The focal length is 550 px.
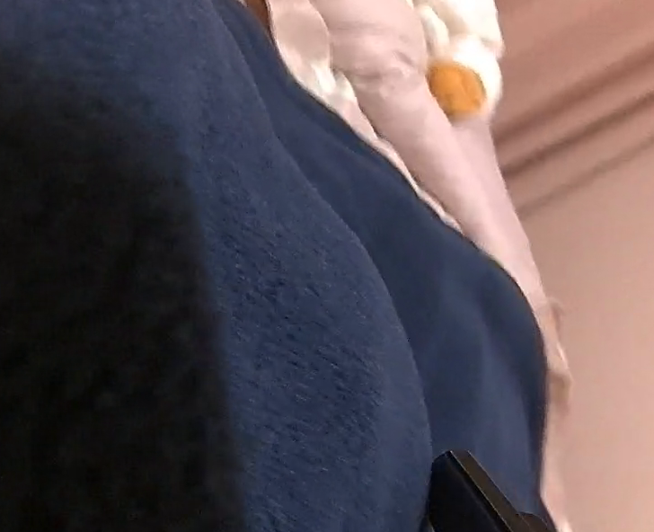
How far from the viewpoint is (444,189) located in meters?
0.579

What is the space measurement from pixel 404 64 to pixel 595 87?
1.153m

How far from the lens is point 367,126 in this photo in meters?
0.478

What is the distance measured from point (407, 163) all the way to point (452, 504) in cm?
47.7

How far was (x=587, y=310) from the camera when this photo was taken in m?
1.303

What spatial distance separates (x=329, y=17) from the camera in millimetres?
436

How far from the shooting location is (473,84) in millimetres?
742

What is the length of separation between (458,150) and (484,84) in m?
0.237

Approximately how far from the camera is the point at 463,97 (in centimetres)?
73.3

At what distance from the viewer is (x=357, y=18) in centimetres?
45.0

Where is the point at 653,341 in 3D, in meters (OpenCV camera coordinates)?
(0.777, 0.158, 1.131)

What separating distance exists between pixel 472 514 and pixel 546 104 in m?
1.521

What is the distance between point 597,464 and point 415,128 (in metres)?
0.890

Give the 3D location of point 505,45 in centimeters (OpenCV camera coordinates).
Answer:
(48.0, -55.7, 130.3)

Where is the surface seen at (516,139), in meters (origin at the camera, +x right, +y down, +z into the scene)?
(0.547, -0.353, 1.489)

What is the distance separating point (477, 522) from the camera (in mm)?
93

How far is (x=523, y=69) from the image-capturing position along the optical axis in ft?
4.403
